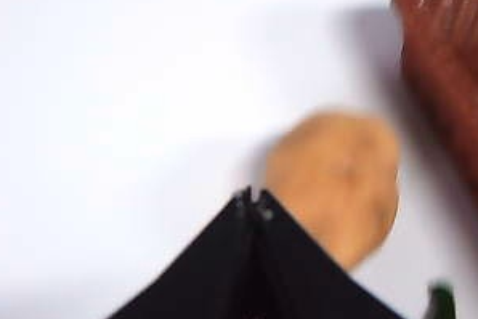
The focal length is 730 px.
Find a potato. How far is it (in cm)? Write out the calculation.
Location: (334, 181)
Opposite edges: (295, 125), (394, 223)
Size in pixels = sqrt((394 - 295)^2 + (223 - 125)^2) = 139 px
Real size: about 6.7 cm
Distance = focal length * real size / size in pixels = 730 * 6.7 / 139 = 35.2 cm
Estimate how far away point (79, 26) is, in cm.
41.2
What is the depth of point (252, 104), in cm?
42.0
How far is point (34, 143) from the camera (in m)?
0.356
